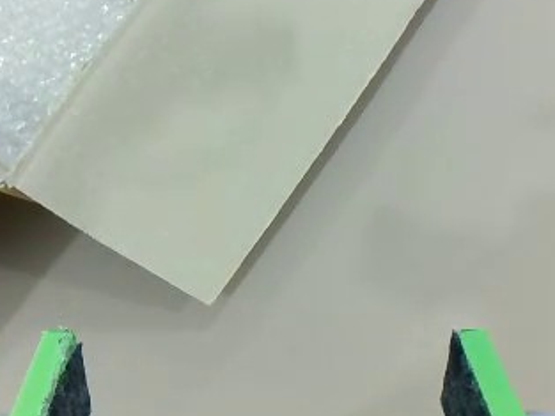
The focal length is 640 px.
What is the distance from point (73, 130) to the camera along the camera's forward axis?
10.96 inches

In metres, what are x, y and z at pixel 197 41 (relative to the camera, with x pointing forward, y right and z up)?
(0.295, -0.038, 0.078)

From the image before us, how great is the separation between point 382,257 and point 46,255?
0.198m

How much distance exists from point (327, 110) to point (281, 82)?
0.110 feet

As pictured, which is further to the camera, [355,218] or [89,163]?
[355,218]

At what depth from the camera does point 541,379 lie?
0.358 meters

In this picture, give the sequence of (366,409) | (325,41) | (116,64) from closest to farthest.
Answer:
(116,64)
(325,41)
(366,409)

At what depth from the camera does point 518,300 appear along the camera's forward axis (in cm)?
36.3

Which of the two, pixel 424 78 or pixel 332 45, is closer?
pixel 332 45

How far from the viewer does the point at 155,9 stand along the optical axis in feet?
0.925

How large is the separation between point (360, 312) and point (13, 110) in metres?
0.239

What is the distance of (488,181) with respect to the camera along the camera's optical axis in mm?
370

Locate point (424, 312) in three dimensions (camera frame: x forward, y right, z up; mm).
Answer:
(363, 85, -61)

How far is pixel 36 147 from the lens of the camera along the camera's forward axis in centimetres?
27.5

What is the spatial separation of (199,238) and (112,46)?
107 mm

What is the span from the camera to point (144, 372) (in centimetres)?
36.1

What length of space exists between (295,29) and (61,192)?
0.466ft

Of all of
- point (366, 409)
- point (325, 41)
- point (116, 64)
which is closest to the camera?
point (116, 64)

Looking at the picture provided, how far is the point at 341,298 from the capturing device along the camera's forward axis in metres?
0.364

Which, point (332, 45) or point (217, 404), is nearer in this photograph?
point (332, 45)

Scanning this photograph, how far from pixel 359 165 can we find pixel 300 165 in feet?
0.144

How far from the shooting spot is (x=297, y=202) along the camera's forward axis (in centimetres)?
37.0

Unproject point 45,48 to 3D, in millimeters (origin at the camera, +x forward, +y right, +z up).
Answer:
(370, -144, 97)
